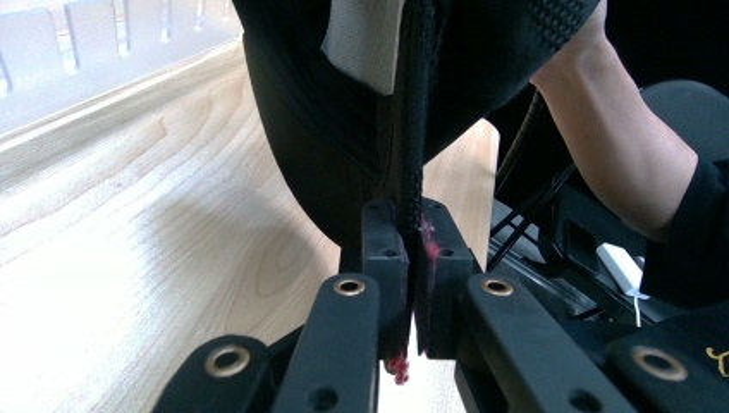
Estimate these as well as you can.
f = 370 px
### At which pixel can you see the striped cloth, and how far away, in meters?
I can't answer that: there isn't a striped cloth in the photo.

### Where in the image can you see the cloth?
410,129

### Find the depth of pixel 385,176. Report lengths in meters.
The depth of pixel 385,176 is 0.112m.

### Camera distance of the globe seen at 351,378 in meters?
I'd need a view that shows the globe, and this one doesn't.

### Where in the image can you see the pale label?
367,42

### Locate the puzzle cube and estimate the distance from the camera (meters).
I'd need a view that shows the puzzle cube, and this one doesn't.

